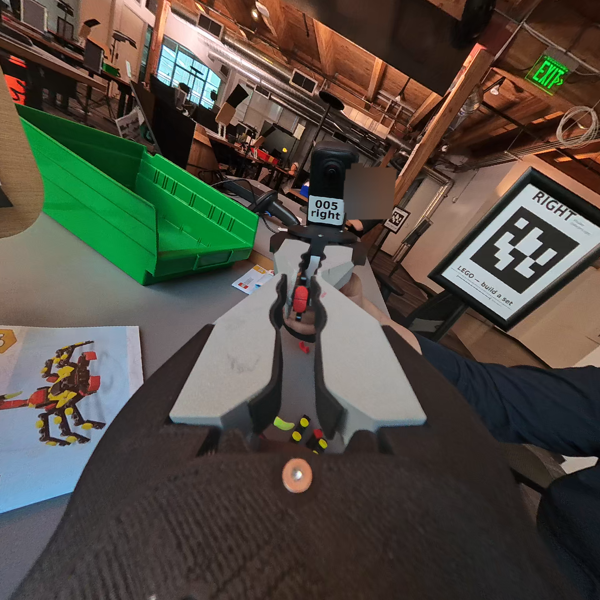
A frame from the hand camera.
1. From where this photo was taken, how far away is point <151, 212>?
25.5 centimeters.
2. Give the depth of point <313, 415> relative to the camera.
26.3 centimeters.
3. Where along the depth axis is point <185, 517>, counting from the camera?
4.4 centimeters.
